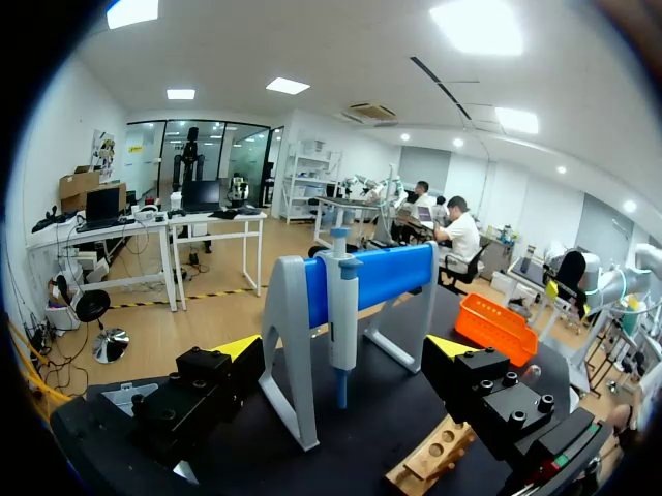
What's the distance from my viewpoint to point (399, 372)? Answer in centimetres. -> 41.3 centimetres
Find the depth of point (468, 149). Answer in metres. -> 4.009 metres
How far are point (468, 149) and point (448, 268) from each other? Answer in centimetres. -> 363.6 centimetres
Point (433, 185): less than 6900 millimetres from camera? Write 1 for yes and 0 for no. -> 1
